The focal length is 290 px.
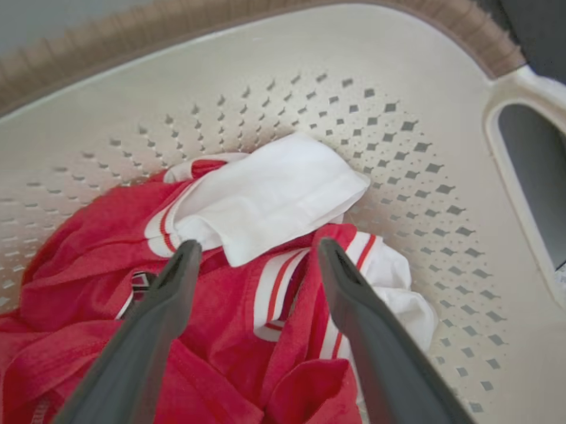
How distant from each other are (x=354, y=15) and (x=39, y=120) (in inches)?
4.98

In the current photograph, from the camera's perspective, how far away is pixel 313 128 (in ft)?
0.628

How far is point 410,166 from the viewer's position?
170 millimetres

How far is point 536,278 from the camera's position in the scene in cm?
14.0

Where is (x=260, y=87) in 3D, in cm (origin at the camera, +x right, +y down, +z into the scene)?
(-1.2, -6.4, 15.1)

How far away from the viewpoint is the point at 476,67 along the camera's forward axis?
0.120 metres

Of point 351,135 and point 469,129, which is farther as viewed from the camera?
point 351,135

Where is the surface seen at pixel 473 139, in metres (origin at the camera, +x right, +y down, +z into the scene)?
(0.084, -0.032, 0.137)

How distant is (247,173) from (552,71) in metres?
0.265

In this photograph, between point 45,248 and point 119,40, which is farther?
point 45,248

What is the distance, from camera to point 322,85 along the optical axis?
0.157 metres

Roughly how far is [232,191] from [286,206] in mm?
34

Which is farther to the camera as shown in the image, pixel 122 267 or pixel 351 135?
pixel 351 135

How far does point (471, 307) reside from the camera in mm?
173

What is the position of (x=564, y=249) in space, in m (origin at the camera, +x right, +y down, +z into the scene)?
(0.303, 0.040, 0.327)

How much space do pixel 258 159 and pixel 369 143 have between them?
6.8cm

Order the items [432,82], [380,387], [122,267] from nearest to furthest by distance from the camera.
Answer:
[380,387], [432,82], [122,267]

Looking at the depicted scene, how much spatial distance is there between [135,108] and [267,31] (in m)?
0.063

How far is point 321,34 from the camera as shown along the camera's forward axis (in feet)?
0.420

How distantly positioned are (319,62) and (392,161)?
2.84 inches

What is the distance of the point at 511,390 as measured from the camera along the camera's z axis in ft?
0.478

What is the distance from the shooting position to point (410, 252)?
0.655 feet

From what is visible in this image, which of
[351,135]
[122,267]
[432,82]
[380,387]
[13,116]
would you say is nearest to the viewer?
[380,387]
